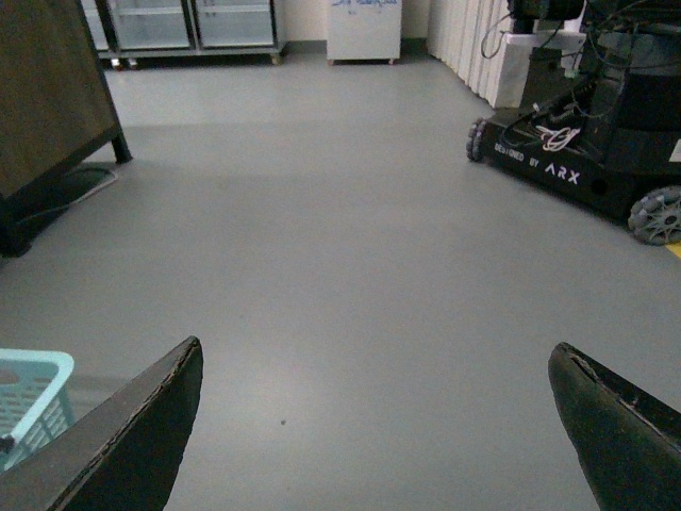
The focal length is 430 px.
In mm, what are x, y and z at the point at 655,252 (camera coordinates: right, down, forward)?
(772, -19, 1028)

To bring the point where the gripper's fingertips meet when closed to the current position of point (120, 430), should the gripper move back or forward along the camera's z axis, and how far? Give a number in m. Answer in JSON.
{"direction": "back", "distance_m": 0.031}

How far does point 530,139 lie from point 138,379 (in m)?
1.360

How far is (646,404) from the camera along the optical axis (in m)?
0.076

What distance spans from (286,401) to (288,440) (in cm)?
6.9

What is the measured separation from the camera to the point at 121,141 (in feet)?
5.119

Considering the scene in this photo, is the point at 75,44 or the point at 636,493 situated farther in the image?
the point at 75,44

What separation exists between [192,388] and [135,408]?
0.062ft

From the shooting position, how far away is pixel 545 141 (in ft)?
3.929

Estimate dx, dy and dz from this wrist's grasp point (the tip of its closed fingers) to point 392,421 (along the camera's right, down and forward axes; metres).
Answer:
(0.072, 0.228, 0.558)

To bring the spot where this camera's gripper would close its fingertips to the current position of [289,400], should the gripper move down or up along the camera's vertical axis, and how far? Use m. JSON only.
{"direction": "down", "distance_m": 0.208}

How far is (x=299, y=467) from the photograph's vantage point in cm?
60.2

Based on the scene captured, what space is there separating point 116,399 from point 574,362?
0.091 m

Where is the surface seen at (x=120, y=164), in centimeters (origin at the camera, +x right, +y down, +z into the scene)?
(-82.4, -36.0, 157.7)

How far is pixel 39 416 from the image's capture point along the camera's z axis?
0.462 metres

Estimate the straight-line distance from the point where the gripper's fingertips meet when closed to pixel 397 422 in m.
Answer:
0.606

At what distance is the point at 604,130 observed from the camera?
98.3 cm

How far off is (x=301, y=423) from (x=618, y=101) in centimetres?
95.2

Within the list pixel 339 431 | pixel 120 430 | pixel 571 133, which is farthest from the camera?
pixel 571 133

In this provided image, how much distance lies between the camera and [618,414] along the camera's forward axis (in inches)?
3.06

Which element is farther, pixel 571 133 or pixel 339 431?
pixel 571 133

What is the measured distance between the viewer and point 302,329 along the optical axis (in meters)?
0.832

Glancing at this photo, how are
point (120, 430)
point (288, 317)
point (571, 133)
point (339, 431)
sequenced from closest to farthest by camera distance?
point (120, 430)
point (339, 431)
point (288, 317)
point (571, 133)

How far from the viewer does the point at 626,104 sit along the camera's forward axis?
3.041 feet

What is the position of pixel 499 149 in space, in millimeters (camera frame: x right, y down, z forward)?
(509, -356, 1354)
